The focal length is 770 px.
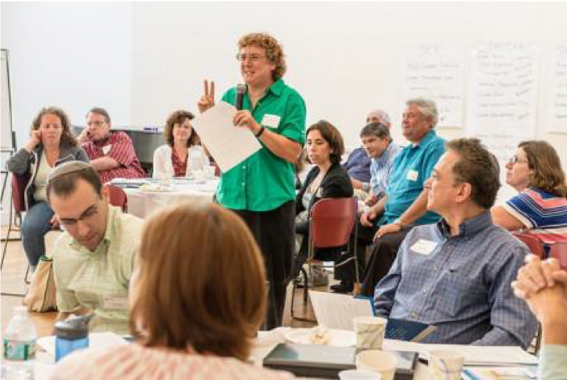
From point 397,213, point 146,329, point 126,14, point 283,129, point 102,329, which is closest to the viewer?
point 146,329

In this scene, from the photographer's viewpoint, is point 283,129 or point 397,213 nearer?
point 283,129

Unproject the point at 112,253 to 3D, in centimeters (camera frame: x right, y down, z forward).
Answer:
(-53, 20, 240)

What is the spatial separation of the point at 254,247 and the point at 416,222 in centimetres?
391

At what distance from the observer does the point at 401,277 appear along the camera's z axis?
271cm

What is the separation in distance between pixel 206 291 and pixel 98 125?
596 cm

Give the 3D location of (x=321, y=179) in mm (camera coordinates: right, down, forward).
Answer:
(277, -74, 5668)

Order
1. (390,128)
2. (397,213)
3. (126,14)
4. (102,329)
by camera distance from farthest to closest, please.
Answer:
(126,14) → (390,128) → (397,213) → (102,329)

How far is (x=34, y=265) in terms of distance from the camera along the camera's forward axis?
554cm

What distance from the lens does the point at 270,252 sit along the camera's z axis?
3799 millimetres

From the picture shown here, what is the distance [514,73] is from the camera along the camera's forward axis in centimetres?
725

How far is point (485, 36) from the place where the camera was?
739 cm

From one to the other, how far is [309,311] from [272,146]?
6.64ft

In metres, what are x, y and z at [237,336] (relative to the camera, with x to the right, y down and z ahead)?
(-0.06, 0.21, 1.08)

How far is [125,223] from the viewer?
247 cm

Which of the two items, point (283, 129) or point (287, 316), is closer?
point (283, 129)

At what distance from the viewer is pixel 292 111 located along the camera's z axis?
3.80m

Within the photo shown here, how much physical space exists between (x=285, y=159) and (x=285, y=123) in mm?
181

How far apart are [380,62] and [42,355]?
641 cm

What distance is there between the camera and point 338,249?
5.28 meters

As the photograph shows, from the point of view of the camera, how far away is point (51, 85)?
30.5 ft

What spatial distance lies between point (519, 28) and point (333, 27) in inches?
73.7

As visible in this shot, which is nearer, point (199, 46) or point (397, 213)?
point (397, 213)
